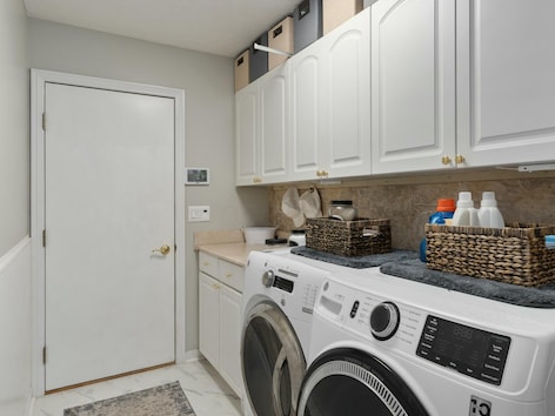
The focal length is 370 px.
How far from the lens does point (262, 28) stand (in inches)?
99.5

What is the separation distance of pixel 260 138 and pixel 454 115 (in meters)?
1.54

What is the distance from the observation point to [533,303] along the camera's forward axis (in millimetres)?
850

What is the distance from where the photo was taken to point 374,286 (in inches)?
40.3

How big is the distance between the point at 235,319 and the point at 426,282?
1338mm

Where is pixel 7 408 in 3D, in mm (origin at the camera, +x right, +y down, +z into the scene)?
(-979, 730, 1389)

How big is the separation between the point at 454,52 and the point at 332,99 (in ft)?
2.28

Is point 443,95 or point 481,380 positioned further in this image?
point 443,95

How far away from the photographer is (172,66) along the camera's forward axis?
9.33ft

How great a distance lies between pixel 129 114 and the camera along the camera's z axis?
2687 mm

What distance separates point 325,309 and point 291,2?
1845mm

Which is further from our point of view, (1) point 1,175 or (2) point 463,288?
(1) point 1,175

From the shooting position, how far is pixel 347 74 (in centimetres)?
178

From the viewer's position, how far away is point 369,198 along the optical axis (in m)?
2.12

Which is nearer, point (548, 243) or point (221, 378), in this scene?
point (548, 243)

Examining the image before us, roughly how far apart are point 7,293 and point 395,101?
67.5 inches

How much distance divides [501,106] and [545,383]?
0.85 metres

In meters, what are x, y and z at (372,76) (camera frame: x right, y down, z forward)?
(0.42, -0.58, 1.64)

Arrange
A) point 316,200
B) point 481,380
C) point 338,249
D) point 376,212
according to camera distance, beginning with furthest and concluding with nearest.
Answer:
point 316,200 > point 376,212 > point 338,249 > point 481,380

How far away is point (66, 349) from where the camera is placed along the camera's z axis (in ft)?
8.24

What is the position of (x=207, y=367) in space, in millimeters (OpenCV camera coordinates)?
(-516, 1186, 2778)

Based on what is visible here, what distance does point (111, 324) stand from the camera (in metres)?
2.63

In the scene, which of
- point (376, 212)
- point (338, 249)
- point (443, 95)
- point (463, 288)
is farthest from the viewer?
point (376, 212)
